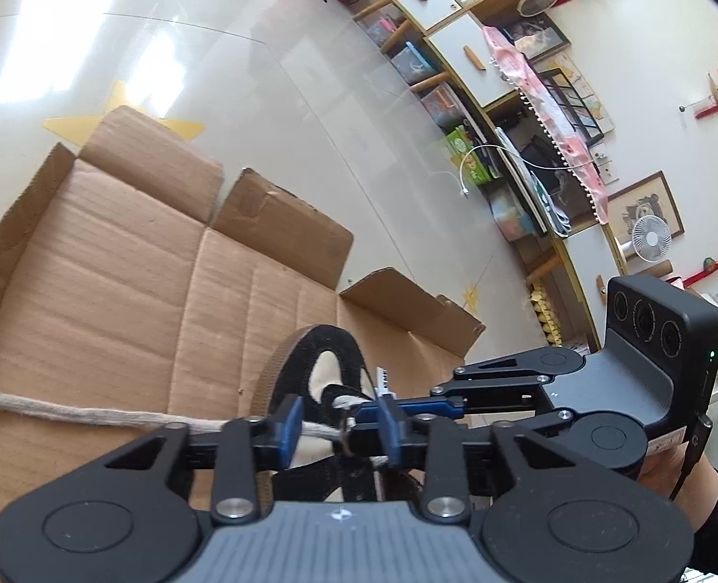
Who is nearer to the camera, the yellow star sticker at (119, 99) or the point at (334, 480)? point at (334, 480)
Please tell me the depth of the point at (57, 211) as seen from the camera. Measure in mm. Leave out the unit. 171
What's the distance from my viewpoint to the point at (127, 503)? Measure in mm. Leave out the unit. 46
The point at (602, 527) is how far from the camera? Measure in mm. Leave out the unit. 39
Out of the point at (130, 75) and the point at (155, 523), which one is the farther away? point at (130, 75)
